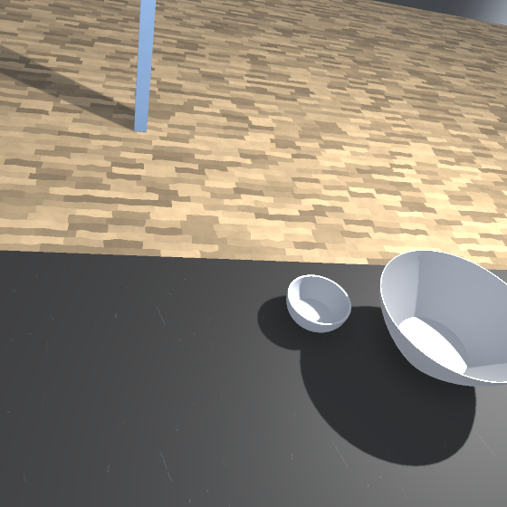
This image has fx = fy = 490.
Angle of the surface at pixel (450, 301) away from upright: 39 deg
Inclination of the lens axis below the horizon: 42 deg
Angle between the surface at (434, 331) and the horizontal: 0 deg
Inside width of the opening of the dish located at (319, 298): 95 millimeters
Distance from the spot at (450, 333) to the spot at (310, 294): 239 millimeters
